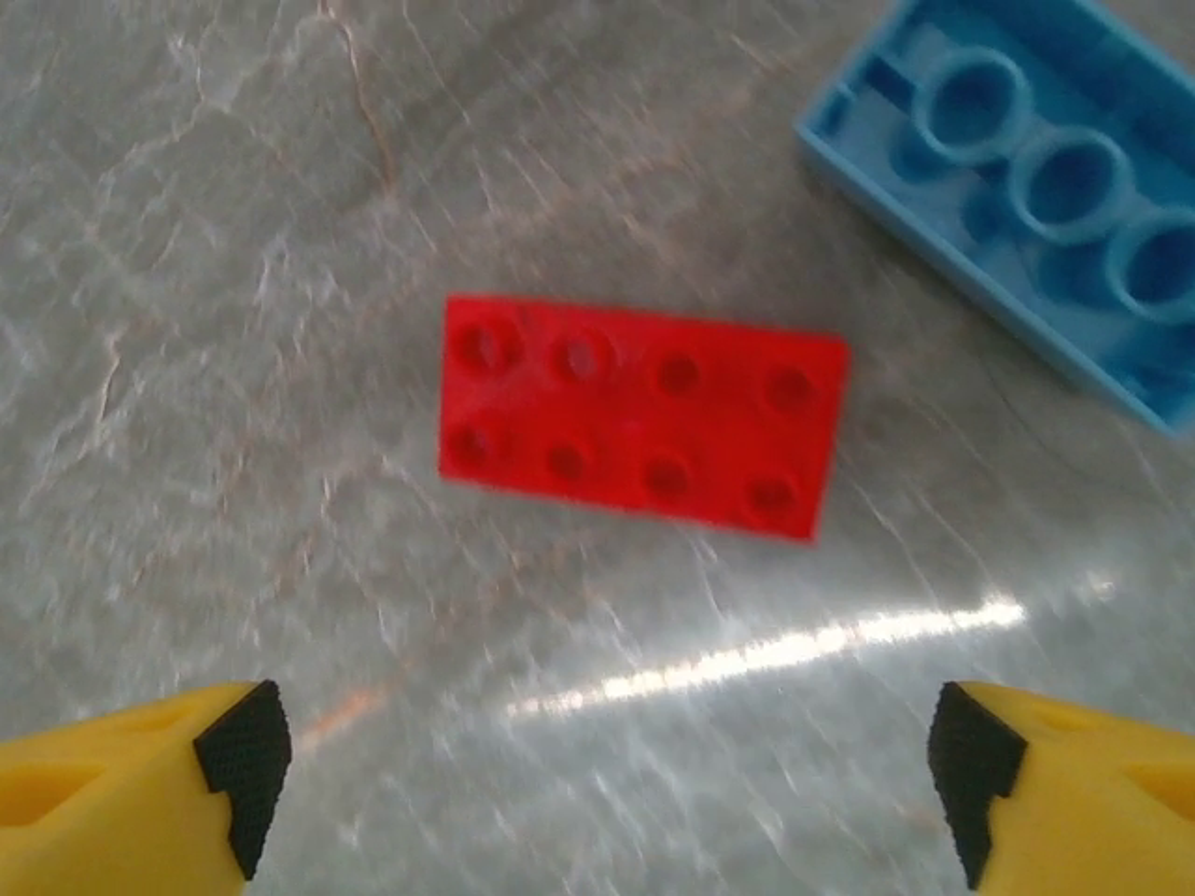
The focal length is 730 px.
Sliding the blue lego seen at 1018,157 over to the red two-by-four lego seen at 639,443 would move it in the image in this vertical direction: down.
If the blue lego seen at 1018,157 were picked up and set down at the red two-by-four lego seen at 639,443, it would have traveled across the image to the left.
